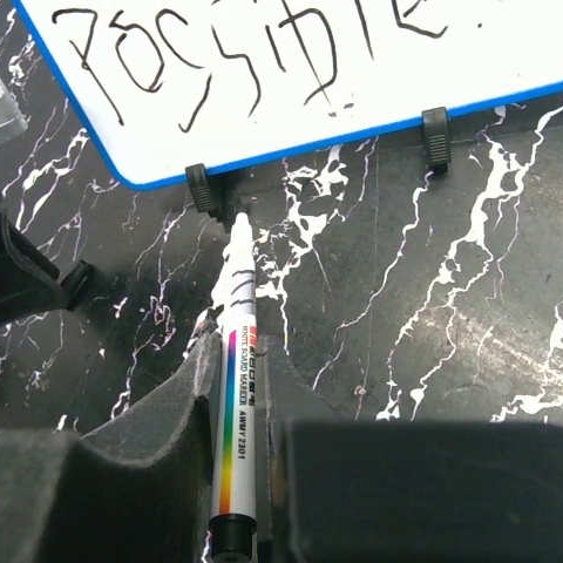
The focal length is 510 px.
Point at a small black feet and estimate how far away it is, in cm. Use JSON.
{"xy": [202, 185], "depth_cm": 32.8}
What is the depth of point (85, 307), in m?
0.38
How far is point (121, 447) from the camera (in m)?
0.04
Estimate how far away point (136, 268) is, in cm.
37.1
